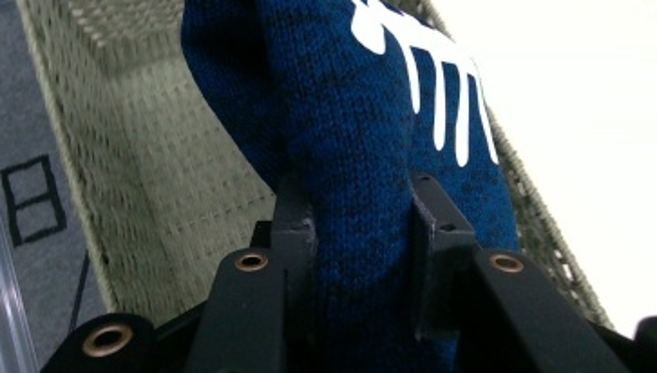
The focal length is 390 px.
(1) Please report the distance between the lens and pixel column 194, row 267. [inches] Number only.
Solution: 13.0
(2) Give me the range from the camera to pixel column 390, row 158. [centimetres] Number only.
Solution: 8.4
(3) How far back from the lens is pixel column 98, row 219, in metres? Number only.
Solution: 0.230
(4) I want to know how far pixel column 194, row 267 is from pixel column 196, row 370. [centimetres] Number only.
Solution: 30.2
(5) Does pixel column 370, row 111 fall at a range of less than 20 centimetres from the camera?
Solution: Yes.
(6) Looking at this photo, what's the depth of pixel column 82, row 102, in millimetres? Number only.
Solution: 279
